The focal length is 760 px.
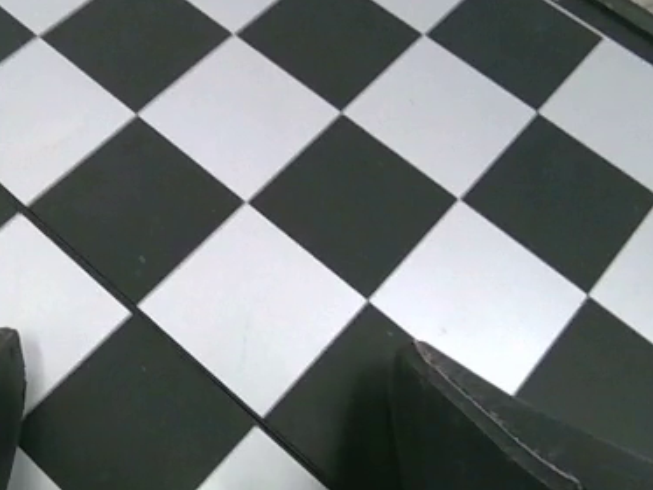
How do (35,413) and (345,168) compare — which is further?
(345,168)

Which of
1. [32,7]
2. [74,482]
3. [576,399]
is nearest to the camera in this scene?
[74,482]

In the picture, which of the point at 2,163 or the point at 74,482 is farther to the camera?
the point at 2,163

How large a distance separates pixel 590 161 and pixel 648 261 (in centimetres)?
2.9

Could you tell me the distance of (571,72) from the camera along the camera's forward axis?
0.696 feet

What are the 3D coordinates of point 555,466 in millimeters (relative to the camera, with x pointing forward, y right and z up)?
(88, 25, -25)

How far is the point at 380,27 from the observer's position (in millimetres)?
209

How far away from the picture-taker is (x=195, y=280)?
165 mm

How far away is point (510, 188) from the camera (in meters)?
0.191

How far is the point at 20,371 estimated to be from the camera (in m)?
0.140

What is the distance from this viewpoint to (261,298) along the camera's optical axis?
0.166 meters

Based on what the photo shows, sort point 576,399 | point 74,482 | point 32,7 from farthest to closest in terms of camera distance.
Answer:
point 32,7 → point 576,399 → point 74,482

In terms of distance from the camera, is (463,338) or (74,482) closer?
(74,482)

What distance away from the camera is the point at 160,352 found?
6.14 inches

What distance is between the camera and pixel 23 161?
171mm

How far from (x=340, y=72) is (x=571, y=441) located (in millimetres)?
125

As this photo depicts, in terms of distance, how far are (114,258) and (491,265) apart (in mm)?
86

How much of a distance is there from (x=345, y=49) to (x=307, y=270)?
0.066 metres

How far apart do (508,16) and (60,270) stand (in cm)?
14.0

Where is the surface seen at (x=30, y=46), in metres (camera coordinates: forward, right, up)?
(0.187, -0.076, 0.051)

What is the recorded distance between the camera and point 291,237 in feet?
0.571

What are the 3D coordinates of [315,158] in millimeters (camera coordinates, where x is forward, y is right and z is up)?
(185, -3, 21)

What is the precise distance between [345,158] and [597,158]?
0.064 meters
